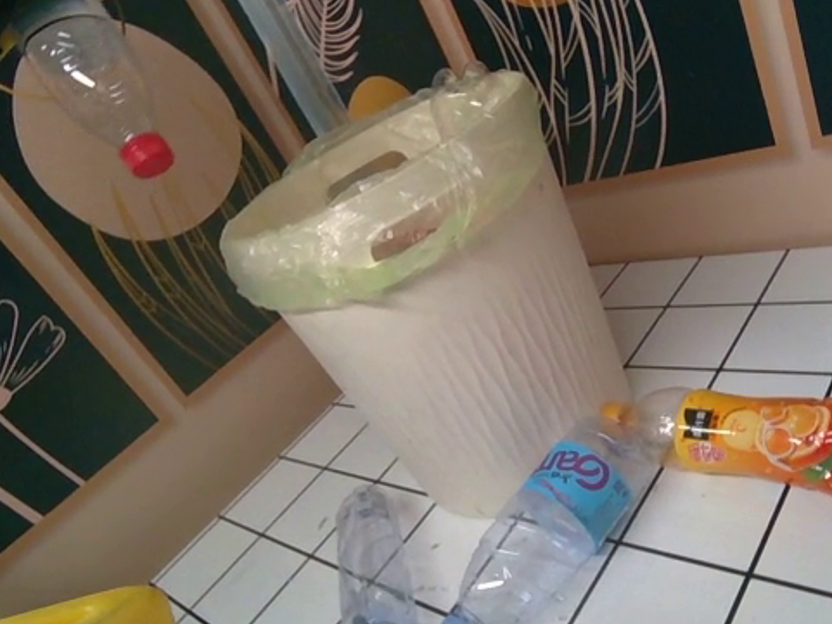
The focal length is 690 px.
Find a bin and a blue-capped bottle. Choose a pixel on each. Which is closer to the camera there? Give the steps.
Bin: at (416, 251), depth ≈ 43.1 cm
Blue-capped bottle: at (592, 476), depth ≈ 47.9 cm
Depths: 43.1 < 47.9
Answer: bin
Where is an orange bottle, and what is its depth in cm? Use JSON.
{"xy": [812, 445], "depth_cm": 42.7}
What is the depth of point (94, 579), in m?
0.78
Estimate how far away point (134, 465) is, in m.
0.81
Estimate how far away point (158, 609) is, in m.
0.09
